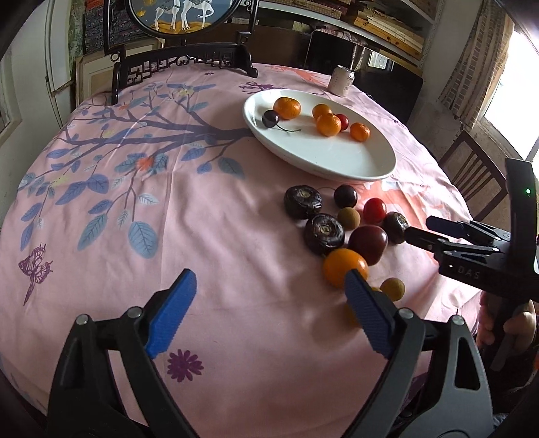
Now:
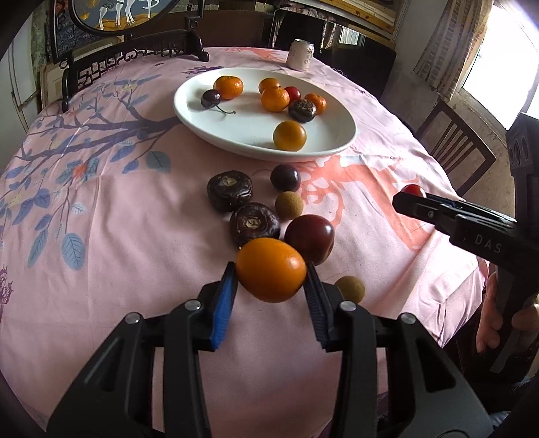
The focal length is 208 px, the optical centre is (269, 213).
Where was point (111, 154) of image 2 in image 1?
[181, 153]
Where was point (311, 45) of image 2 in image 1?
[351, 73]
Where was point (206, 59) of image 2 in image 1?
[255, 75]
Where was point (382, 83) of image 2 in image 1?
[408, 109]
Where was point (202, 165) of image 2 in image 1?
[274, 176]
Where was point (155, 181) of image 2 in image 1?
[231, 185]
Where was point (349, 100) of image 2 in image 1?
[385, 129]
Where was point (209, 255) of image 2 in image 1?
[286, 254]
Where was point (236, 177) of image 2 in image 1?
[309, 191]
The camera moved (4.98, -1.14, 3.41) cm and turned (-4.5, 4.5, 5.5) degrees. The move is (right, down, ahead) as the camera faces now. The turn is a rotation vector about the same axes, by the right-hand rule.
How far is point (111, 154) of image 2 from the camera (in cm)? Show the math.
Match in image 1: (181, 153)
Lens distortion: too large to triangulate
Depth by eye ~ 18.5 cm
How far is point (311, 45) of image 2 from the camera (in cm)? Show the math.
Match in image 1: (351, 73)
Lens distortion: too large to triangulate
Depth by eye ~ 40.7 cm
